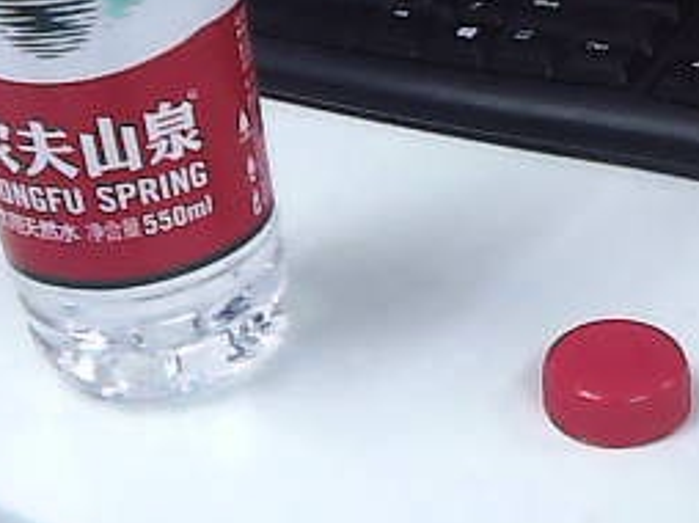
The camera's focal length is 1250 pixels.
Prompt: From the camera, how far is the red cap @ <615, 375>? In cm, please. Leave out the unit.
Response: 26.7

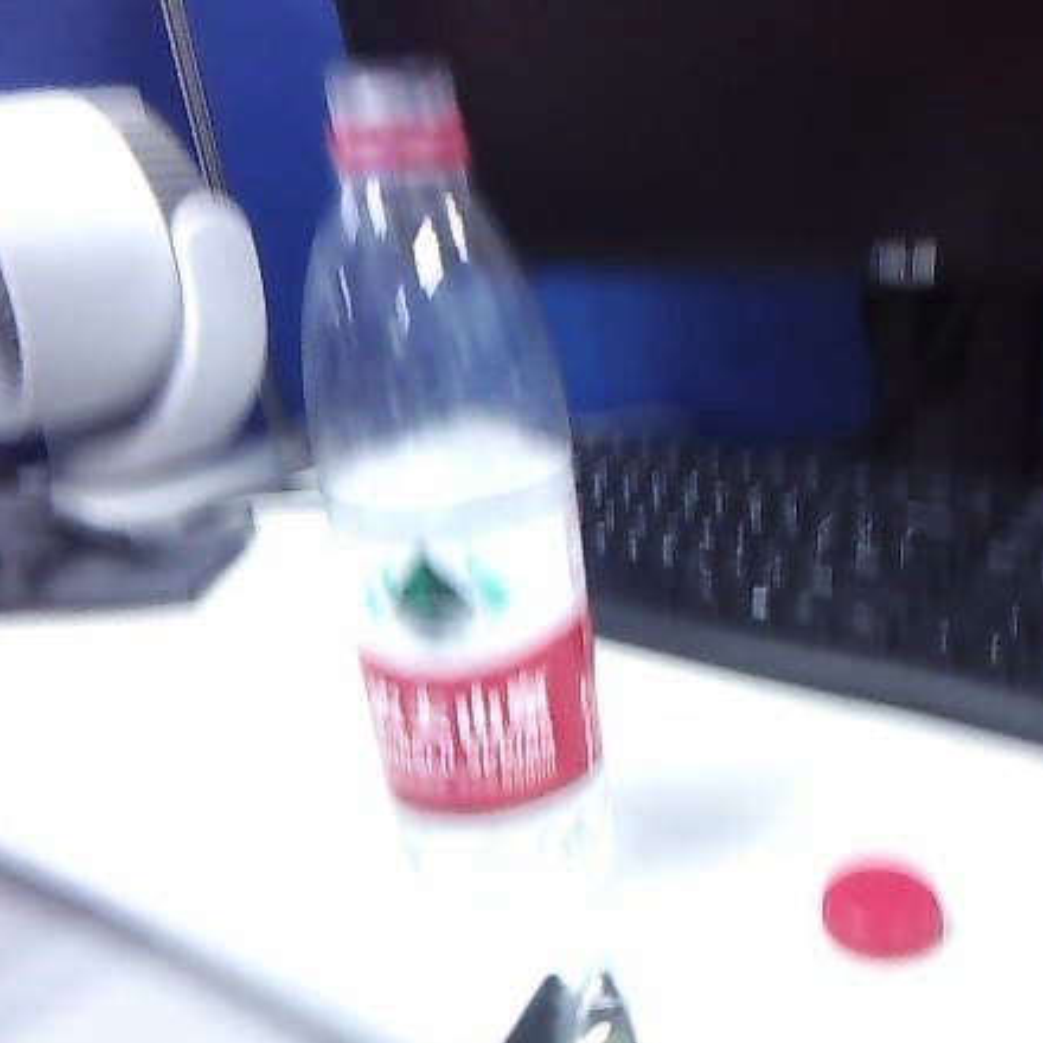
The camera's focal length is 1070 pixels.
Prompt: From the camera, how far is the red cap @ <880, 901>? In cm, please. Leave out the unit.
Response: 28.2

